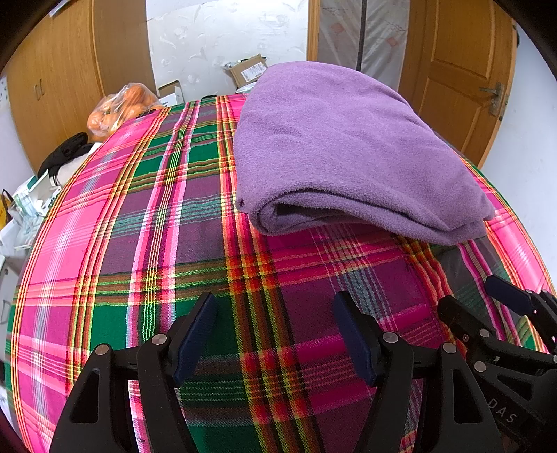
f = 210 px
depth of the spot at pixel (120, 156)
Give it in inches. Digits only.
10.1
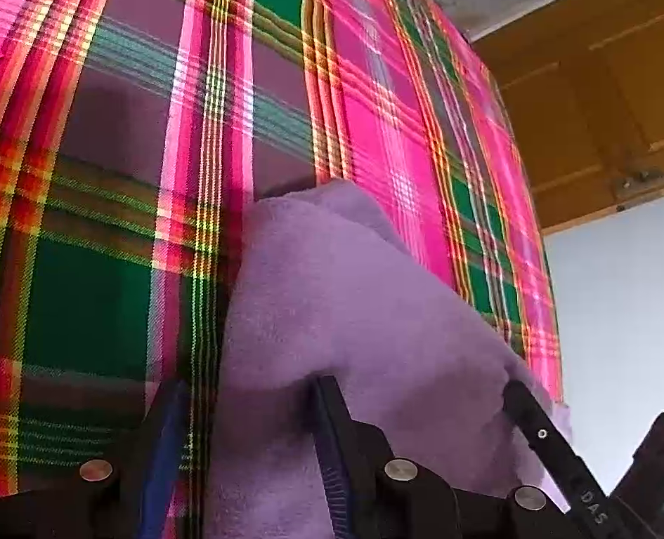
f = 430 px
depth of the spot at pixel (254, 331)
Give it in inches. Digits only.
4.7
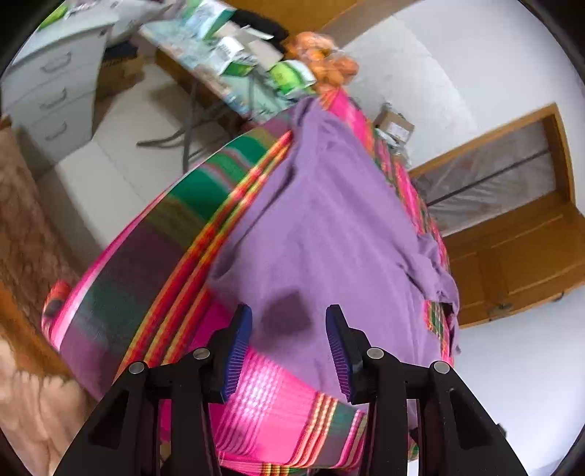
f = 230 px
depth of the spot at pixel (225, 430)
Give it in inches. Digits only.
4.2
